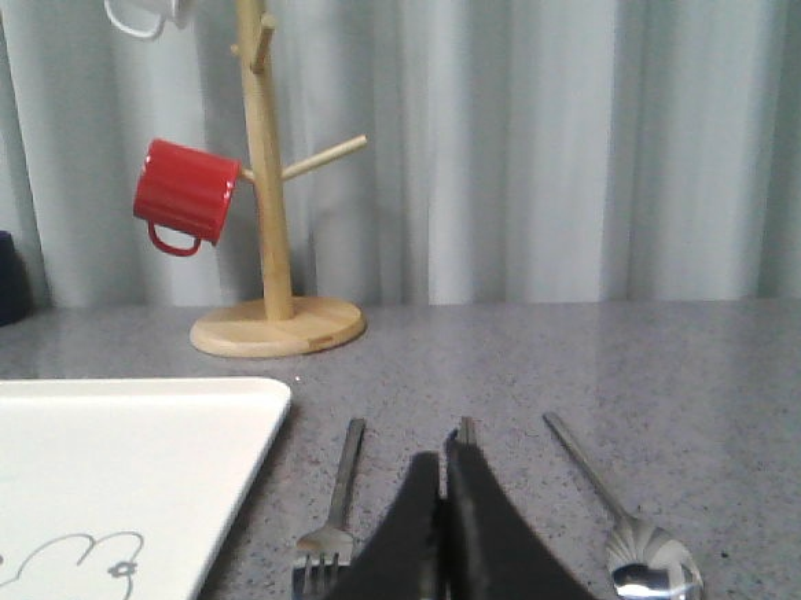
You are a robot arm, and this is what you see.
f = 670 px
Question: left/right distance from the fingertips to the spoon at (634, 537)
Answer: right by 8.1 cm

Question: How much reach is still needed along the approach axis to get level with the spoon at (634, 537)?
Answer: 14.3 cm

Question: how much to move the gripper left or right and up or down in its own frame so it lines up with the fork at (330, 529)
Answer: left by 4.9 cm; down by 11.8 cm

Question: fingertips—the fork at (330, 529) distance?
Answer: 19.0 cm

